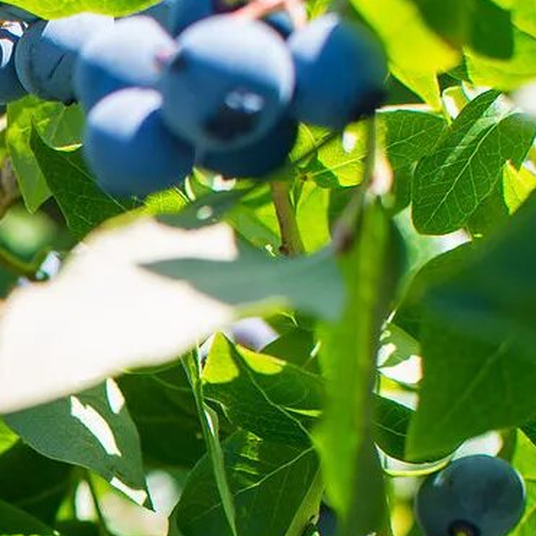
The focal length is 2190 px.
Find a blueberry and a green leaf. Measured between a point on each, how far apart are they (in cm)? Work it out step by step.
Blueberry: at (227, 83), depth: about 26.6 cm
Green leaf: at (159, 301), depth: about 24.7 cm
Offset across the image: about 3.0 cm
Depth offset = 26.6 - 24.7 = 1.9 cm
Straight-line distance = sqrt(offset across the image^2 + depth offset^2) = sqrt(3.0^2 + 1.9^2) = 3.6 cm
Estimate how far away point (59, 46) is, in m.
0.31
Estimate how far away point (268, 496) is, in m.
0.33
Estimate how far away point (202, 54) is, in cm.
26.6
